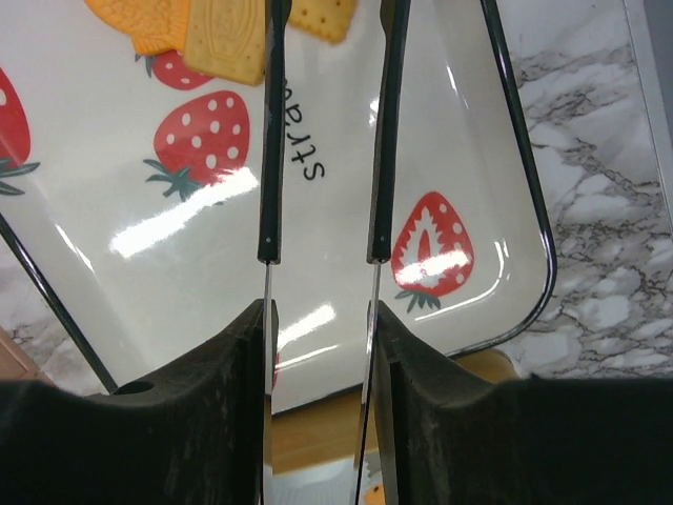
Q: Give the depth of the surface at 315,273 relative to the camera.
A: about 235 mm
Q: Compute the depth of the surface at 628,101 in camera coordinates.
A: about 208 mm
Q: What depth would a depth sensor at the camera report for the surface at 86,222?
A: about 223 mm
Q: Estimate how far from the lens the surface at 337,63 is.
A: about 199 mm
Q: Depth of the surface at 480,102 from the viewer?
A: about 204 mm
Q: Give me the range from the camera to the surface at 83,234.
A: about 226 mm
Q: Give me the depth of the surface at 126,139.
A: about 210 mm
